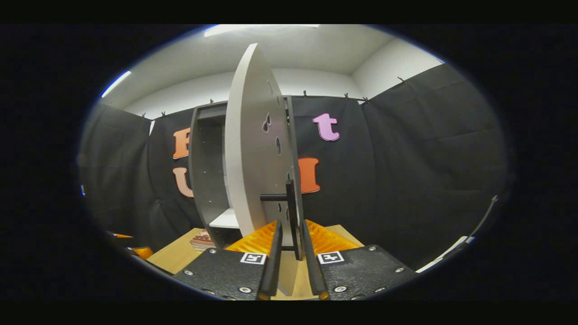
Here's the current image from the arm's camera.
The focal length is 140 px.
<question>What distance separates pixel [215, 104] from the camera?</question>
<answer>Pixel [215, 104] appears at a camera distance of 40.8 centimetres.</answer>
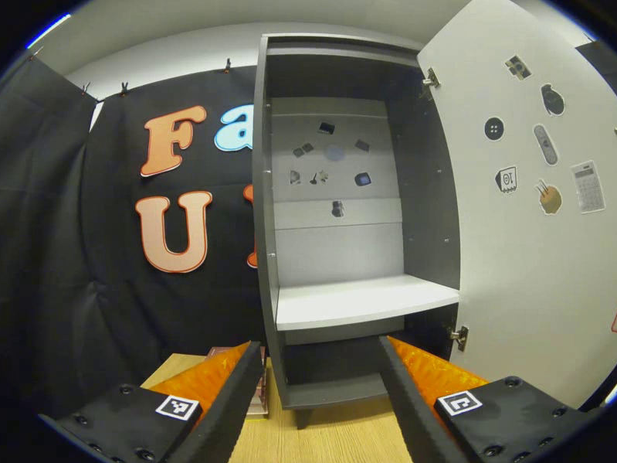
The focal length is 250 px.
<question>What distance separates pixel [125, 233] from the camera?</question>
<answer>Pixel [125, 233] appears at a camera distance of 80.7 centimetres.</answer>
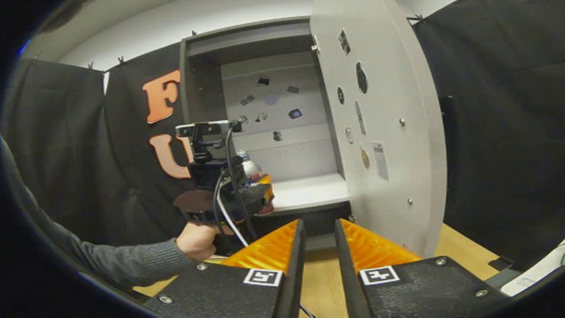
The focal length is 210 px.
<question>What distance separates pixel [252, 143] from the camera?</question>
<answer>Pixel [252, 143] appears at a camera distance of 90.1 centimetres.</answer>
